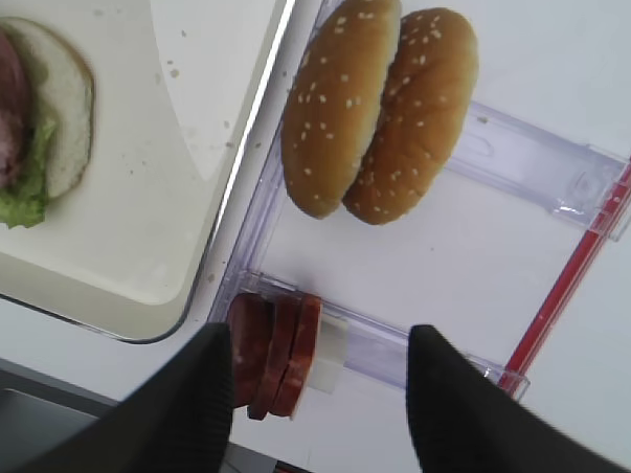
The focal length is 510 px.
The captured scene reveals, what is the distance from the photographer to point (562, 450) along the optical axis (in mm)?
70

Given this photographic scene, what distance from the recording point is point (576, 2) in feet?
0.76

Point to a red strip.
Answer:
[581,261]

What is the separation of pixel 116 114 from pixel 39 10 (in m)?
0.06

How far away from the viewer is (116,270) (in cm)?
28.9

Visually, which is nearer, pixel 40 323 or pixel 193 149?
pixel 193 149

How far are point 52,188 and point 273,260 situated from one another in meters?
0.12

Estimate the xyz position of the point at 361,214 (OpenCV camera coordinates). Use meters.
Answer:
(0.019, -0.009, 0.205)

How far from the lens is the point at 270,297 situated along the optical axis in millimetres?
263

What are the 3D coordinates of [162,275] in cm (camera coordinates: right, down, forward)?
(-8.5, 2.2, 28.8)

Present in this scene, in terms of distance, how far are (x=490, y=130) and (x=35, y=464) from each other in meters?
0.23

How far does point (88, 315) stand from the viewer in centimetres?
27.6

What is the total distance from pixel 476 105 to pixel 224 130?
0.412ft

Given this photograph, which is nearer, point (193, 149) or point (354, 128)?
point (354, 128)

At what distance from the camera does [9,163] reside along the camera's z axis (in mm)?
228

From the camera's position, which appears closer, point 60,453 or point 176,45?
point 60,453

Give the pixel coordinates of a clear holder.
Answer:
(382, 348)

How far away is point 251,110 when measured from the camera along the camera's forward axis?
9.13 inches

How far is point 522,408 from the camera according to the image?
0.08 m
